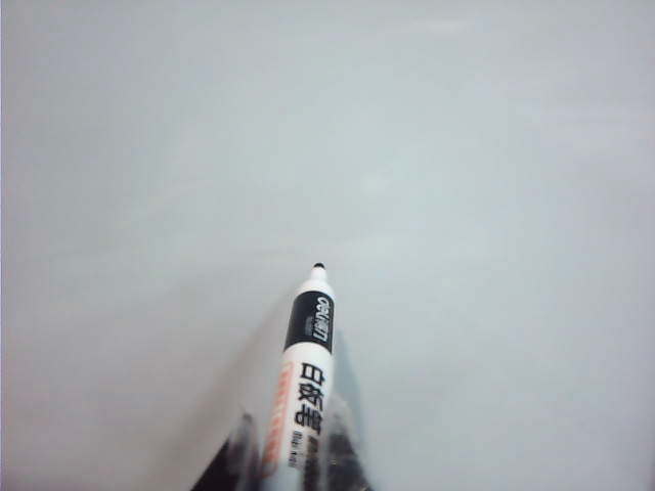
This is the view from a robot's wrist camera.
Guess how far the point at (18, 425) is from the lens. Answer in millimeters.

321

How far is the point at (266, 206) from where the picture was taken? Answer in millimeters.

244

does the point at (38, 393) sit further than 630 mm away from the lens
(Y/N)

N

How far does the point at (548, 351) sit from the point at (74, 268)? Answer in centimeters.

26.7

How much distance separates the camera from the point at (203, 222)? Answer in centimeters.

25.0

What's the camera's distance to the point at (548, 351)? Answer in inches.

9.0

